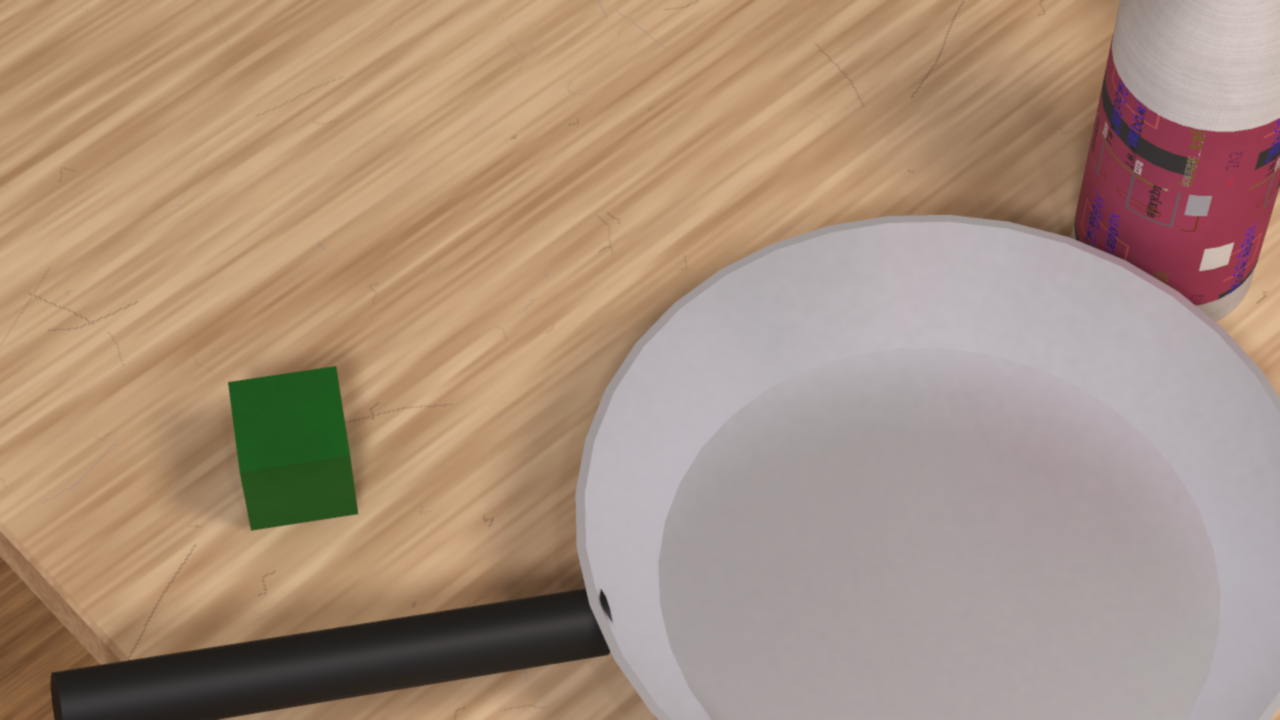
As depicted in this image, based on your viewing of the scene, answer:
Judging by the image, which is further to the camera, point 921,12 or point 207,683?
point 921,12

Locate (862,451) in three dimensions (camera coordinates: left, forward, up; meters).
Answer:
(-0.076, 1.004, -0.031)

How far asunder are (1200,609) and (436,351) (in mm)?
277

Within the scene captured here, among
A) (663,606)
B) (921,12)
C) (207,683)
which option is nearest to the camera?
(207,683)

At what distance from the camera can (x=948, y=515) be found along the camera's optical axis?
98.9 centimetres

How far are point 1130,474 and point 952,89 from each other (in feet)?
0.591

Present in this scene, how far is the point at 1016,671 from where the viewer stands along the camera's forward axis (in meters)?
0.955

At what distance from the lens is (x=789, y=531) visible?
985 millimetres

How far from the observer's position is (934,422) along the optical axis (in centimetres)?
101.0

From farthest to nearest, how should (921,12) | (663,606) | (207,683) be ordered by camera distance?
1. (921,12)
2. (663,606)
3. (207,683)

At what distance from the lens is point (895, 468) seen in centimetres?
100.0

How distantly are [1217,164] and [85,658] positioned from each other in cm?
101.7

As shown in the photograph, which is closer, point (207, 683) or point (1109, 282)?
point (207, 683)

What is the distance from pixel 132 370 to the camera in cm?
102.6

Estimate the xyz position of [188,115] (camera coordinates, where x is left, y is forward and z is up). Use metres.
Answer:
(0.167, 1.092, 0.091)

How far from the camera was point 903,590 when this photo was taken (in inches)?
38.28

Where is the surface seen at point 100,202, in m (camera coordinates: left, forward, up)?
(0.196, 1.068, 0.057)

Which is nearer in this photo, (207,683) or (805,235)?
(207,683)

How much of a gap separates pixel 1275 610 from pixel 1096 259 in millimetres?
138

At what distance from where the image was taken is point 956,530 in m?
0.986

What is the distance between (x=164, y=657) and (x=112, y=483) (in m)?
0.130

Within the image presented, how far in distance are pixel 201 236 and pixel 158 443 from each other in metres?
0.089

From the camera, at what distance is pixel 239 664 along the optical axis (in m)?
0.885
